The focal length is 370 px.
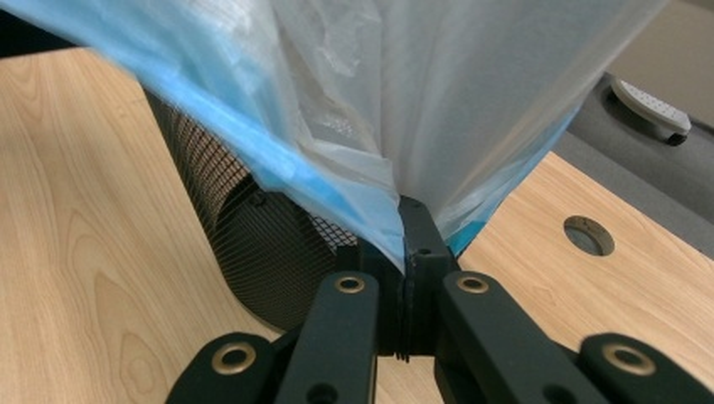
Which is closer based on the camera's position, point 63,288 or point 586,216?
point 63,288

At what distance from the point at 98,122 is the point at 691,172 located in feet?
6.34

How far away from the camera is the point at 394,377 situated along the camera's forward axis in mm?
251

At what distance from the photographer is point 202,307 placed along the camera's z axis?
267 millimetres

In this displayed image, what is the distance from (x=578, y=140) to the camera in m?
1.50

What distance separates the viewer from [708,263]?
356 millimetres

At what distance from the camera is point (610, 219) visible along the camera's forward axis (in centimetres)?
37.9

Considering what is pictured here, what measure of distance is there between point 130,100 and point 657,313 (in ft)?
1.84

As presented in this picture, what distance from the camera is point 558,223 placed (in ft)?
1.20

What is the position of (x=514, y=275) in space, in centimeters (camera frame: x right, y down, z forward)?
(13.8, 6.4, 31.9)

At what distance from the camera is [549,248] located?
0.34 meters

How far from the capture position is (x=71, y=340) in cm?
24.2

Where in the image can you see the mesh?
[253,244]

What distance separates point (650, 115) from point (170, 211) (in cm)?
191.8

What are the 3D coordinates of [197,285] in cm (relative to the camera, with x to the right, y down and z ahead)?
(-12.0, 6.4, 27.8)

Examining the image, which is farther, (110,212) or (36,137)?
(36,137)

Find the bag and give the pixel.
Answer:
(396,180)

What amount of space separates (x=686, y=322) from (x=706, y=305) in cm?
3.5
